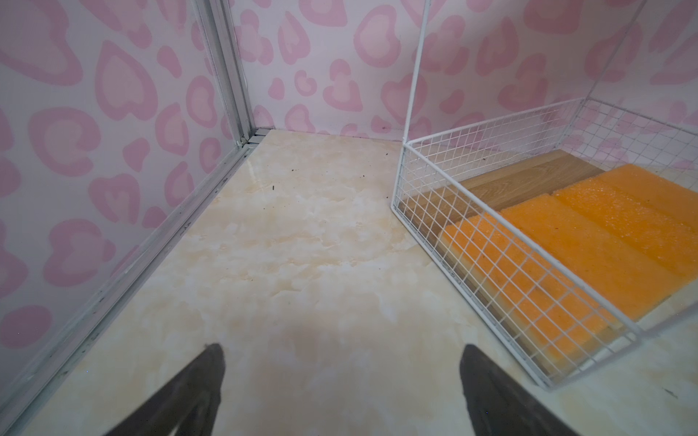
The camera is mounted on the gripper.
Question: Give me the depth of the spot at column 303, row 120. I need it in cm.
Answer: Somewhere near 46.1 cm.

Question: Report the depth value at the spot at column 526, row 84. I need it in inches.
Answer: I'd estimate 14.7 in.

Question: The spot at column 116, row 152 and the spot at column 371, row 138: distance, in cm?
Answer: Close to 36.7 cm.

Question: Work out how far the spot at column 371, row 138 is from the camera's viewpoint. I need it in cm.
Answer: 46.1 cm.

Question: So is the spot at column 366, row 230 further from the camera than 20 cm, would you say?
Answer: Yes.

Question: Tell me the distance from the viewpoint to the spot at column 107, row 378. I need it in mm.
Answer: It's roughly 170 mm from the lens.

